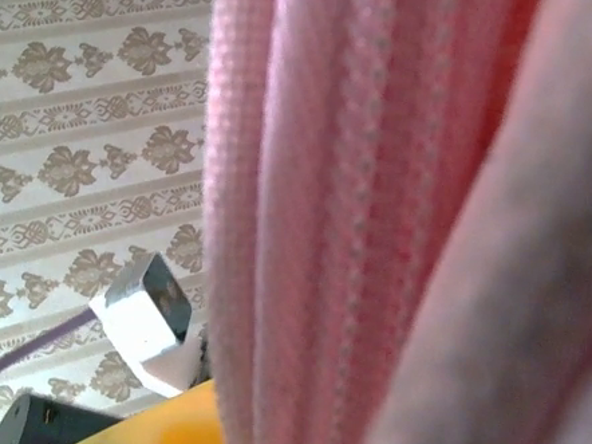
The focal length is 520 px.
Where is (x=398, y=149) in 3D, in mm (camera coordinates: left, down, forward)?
(-12, -9, 61)

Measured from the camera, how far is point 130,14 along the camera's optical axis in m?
0.710

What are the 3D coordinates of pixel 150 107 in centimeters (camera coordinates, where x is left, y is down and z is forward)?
(20.1, -15.8, 72.1)

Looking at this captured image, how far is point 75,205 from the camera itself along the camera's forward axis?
27.38 inches

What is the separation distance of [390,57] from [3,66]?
0.745 metres

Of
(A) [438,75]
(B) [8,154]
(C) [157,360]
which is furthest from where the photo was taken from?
(B) [8,154]

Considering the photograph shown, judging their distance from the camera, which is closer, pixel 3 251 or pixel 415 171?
pixel 415 171

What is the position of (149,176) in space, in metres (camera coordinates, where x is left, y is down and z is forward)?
(0.201, -0.063, 0.722)

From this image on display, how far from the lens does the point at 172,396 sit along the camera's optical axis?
0.280 m

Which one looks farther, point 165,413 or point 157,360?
point 157,360

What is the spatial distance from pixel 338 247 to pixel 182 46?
731 mm

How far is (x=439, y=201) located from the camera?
0.062 m

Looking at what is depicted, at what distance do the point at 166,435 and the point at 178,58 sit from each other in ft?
2.381

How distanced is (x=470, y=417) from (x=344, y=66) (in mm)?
41

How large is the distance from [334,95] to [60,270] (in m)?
0.708

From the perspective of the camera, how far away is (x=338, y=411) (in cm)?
6.4

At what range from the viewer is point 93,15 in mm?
696

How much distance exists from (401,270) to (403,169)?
0.041 ft

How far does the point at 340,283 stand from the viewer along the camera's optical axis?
0.213 feet

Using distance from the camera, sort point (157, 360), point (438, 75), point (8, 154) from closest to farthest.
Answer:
point (438, 75), point (157, 360), point (8, 154)

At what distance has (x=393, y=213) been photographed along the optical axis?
63mm

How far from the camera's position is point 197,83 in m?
0.737

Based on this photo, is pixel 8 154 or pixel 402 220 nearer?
pixel 402 220
